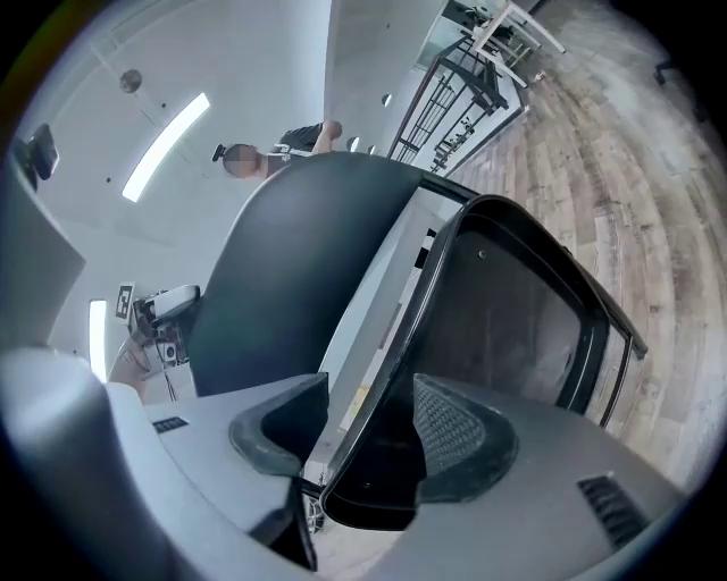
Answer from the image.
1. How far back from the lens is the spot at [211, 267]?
3.08 m
